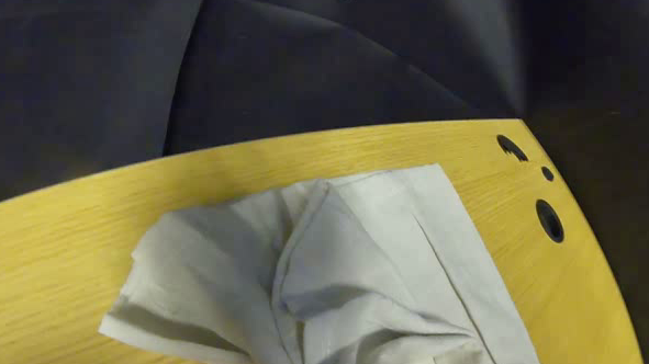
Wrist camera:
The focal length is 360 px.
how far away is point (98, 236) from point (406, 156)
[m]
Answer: I'd say 0.207m.
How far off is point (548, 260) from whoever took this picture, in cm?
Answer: Depth: 27.8cm.
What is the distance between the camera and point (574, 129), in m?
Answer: I'd say 0.375m.
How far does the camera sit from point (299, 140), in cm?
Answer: About 21.2cm.
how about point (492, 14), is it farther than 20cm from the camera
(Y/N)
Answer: Y
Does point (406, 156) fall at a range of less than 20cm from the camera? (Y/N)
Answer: N
